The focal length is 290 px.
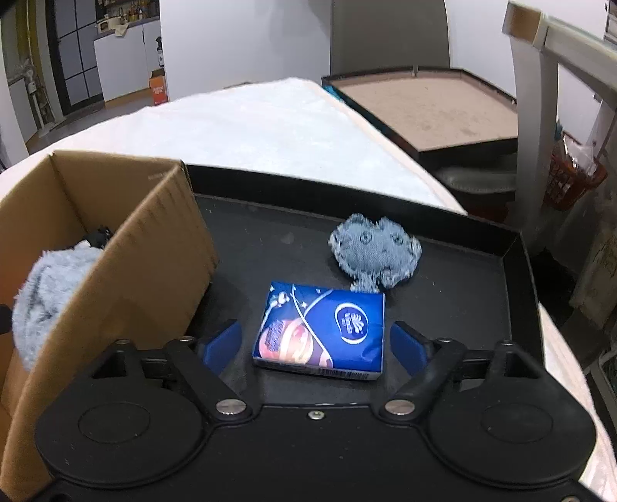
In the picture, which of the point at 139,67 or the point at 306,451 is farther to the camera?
the point at 139,67

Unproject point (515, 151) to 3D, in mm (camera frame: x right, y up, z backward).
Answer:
(330, 170, -371)

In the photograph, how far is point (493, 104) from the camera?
503 millimetres

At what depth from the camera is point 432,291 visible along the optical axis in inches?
7.76

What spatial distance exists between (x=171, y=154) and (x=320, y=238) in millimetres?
259

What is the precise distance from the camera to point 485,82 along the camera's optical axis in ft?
1.754

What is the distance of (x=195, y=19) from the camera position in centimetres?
94.2

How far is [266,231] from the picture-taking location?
9.14 inches

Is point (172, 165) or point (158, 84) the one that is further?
point (158, 84)

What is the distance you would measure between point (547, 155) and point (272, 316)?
378 millimetres

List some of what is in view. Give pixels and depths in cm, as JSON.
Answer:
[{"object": "small grey denim plush", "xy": [376, 249], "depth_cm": 19.7}, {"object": "black tray", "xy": [443, 270], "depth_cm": 20.9}, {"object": "blue tissue pack", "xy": [324, 328], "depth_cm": 15.6}]

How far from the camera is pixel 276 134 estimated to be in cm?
36.2

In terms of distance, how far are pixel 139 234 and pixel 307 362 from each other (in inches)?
4.09

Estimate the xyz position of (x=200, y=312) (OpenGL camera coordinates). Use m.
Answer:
(-0.079, -0.040, -0.184)

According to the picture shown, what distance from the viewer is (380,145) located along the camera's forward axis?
1.103 feet

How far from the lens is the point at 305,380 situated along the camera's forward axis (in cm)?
15.7

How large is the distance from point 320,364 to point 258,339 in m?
0.037

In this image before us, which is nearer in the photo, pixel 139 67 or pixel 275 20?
pixel 275 20
